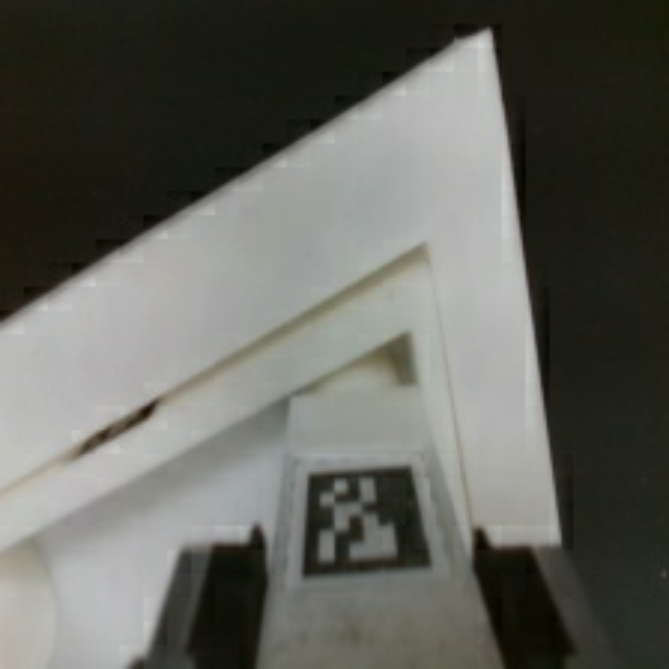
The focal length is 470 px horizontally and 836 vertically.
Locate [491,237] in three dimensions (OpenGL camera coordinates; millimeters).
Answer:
(34, 11, -104)

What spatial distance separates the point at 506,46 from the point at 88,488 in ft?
0.402

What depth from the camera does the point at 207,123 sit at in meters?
0.127

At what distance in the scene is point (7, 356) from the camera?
108mm

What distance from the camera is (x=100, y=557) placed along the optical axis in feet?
0.476

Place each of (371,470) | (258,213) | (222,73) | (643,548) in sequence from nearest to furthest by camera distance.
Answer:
1. (371,470)
2. (258,213)
3. (222,73)
4. (643,548)

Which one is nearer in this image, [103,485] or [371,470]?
[371,470]

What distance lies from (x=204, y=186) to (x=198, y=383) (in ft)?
0.116

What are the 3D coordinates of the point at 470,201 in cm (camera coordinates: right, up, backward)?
(2.9, 1.6, -10.3)

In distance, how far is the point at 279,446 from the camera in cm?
14.0

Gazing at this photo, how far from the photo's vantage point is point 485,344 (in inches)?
4.25

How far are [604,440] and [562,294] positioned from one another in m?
0.030

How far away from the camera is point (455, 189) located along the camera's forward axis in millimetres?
103

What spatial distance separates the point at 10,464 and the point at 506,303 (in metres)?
0.118

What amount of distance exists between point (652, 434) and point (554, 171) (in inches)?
2.21

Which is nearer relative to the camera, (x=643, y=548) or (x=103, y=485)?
(x=103, y=485)

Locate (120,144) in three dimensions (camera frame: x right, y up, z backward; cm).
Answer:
(-5.9, 2.8, -12.8)

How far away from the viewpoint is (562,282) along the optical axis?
0.443ft

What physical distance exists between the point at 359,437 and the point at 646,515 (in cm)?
11.0

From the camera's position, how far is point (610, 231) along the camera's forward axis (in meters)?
0.133

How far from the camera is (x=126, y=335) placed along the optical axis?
10.8cm

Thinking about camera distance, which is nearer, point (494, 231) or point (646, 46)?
point (494, 231)

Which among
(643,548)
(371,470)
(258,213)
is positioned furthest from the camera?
(643,548)
